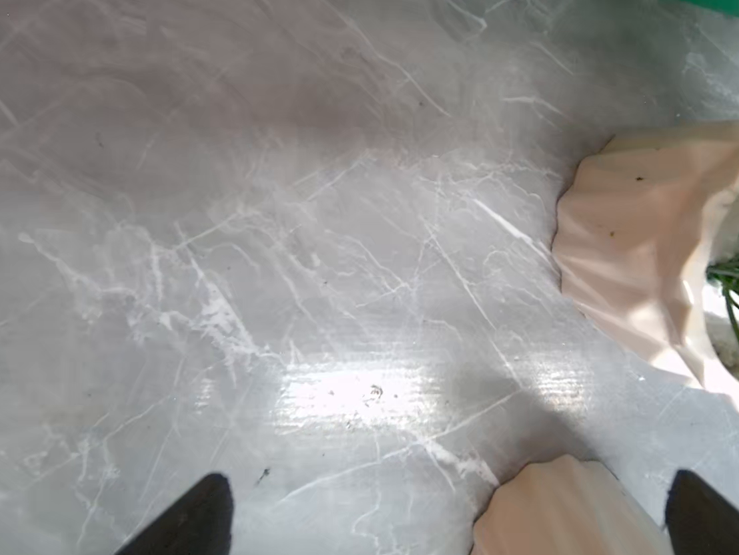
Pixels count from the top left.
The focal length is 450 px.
### How far from the camera would you say the spot at pixel (543, 412) is? In millimeters, please.
213

### How far from the camera would you say the spot at pixel (479, 135) is? In millimeters, please.
180

### How far from the camera would you say the spot at pixel (533, 300) is? In millimeters, please.
199

### How far from the camera would you say the spot at pixel (709, 224) is? In millimeters, please.
110

### How far from the camera would you say the spot at pixel (298, 467) is? In millimeters, please.
212

### How far from the camera would you say the spot at pixel (374, 518) is? In millimeters, please.
221

### the depth at the spot at pixel (295, 10)? In millimeters, please.
167

